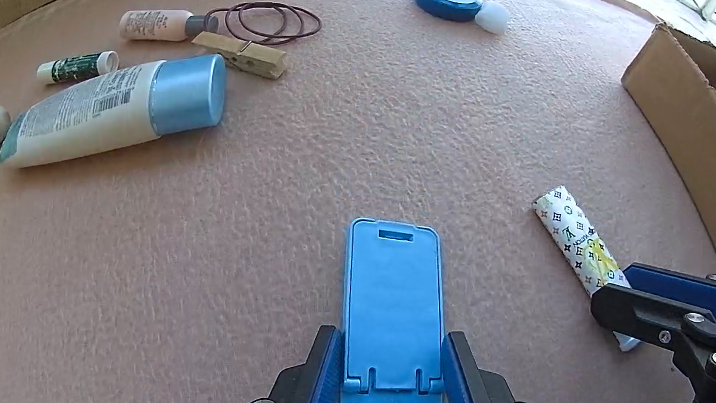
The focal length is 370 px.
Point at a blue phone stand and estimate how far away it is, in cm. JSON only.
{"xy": [393, 313], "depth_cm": 12.7}
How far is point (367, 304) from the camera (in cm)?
12.6
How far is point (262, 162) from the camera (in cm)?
15.3
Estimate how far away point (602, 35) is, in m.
0.27
